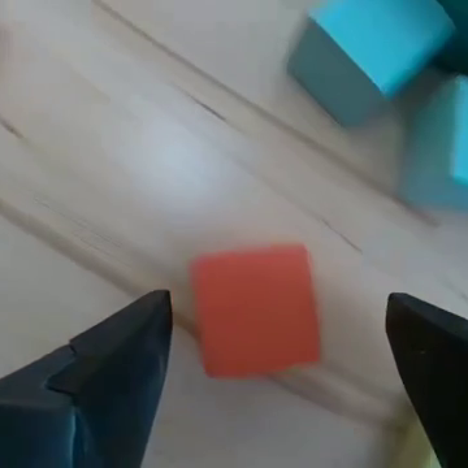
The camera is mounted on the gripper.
The lateral and vertical move bringing the gripper in line with the red cube at (x=256, y=310) is 0.007 metres to the left and 0.003 metres down.
Only counting the approach direction, the red cube at (x=256, y=310) is forward of the fingertip plane by 0.005 metres.
